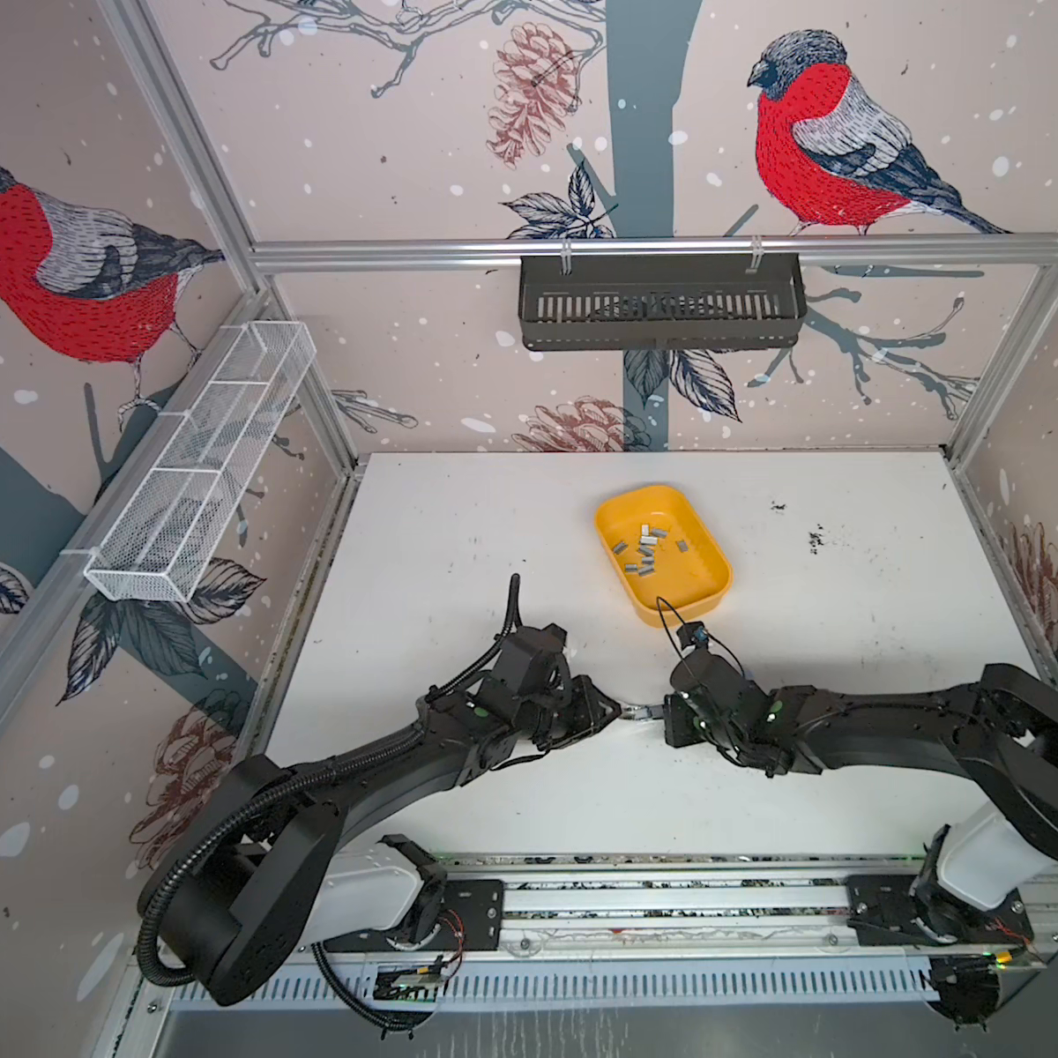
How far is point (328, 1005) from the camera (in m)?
0.701
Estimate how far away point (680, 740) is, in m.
0.789
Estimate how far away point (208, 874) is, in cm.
43.2
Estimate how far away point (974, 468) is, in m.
1.253
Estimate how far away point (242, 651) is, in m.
0.963
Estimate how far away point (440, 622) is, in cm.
100.7
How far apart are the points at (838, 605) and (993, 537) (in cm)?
37.8
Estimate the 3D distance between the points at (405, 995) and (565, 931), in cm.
19.4
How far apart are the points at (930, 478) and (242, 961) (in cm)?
120.8
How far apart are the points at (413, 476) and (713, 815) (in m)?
0.793
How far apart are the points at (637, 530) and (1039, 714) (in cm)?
71.0
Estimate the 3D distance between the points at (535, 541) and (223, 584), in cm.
46.8
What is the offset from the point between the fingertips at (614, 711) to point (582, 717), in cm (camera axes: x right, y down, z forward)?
-3.8, -2.4, -9.7
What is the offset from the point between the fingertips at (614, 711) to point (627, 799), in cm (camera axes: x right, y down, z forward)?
1.6, 11.0, -1.5
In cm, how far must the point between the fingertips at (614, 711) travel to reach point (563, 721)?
12.1
